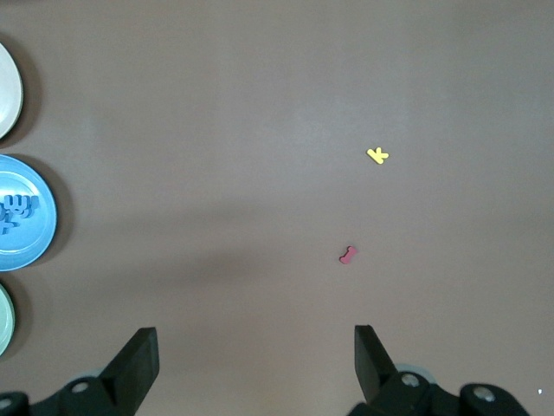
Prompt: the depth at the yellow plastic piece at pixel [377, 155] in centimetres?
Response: About 57.9 cm.

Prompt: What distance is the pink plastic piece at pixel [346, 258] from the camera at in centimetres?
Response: 59.9 cm.

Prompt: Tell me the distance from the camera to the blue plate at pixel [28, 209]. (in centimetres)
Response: I'd say 56.8 cm.

